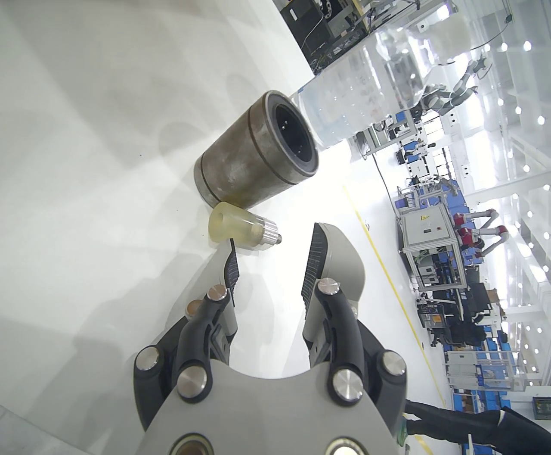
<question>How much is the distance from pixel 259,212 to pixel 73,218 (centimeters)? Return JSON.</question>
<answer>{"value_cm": 12.8}</answer>
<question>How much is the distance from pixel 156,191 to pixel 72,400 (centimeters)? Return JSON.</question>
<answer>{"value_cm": 10.1}</answer>
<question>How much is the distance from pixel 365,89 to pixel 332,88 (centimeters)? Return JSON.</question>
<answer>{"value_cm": 2.8}</answer>
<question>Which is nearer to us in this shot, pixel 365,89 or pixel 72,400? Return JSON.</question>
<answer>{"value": "pixel 72,400"}</answer>
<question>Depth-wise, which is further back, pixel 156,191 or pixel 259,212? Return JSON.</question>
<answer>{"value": "pixel 259,212"}</answer>
